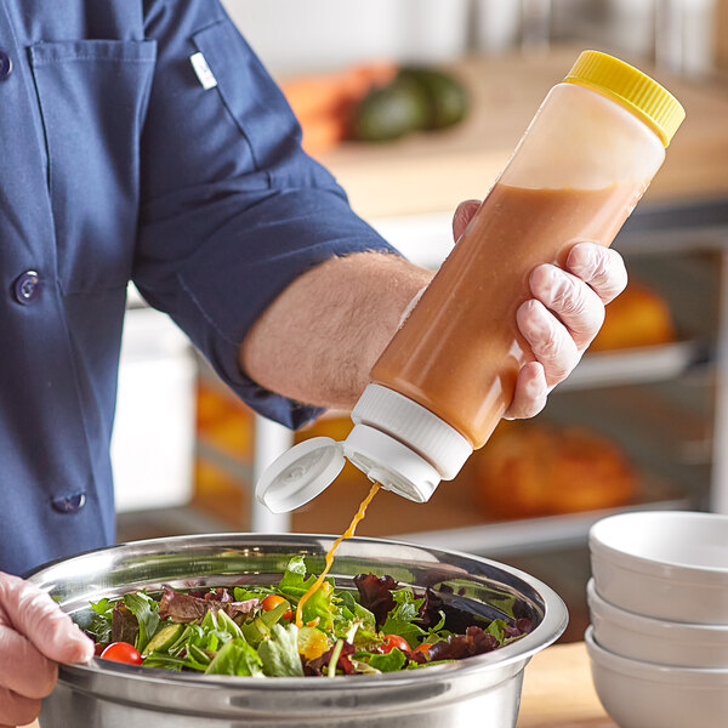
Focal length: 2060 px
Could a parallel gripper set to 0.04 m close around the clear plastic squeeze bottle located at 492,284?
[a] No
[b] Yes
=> [a]
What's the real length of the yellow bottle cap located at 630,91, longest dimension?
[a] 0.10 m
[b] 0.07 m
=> [b]
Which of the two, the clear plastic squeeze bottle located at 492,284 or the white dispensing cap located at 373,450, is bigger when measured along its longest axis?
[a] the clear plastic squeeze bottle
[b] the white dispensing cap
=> [a]
